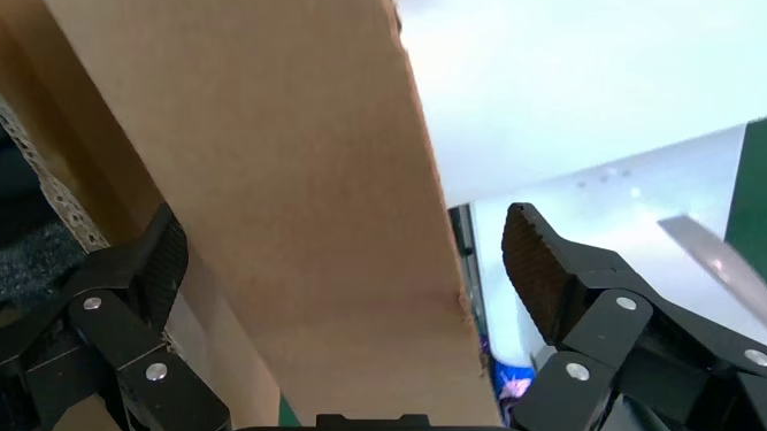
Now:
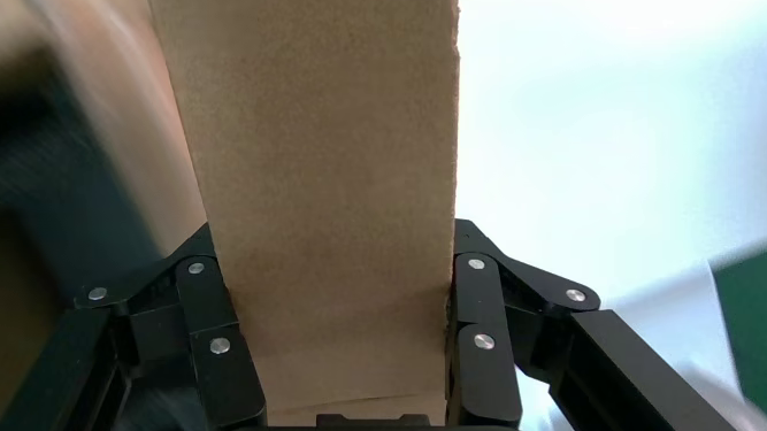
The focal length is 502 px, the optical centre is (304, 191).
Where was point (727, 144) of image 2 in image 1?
out of view
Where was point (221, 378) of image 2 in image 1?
on the gripper
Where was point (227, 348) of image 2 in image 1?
on the gripper
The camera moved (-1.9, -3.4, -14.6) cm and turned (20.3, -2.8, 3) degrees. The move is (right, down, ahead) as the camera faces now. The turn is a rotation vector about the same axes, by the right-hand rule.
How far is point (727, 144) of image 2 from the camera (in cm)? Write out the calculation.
Match in image 1: out of view, so can't triangulate
Estimated depth ≈ 42.6 cm
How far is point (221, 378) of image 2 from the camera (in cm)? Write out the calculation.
Match in image 1: it moves with the camera, so can't triangulate
Estimated depth ≈ 8.9 cm
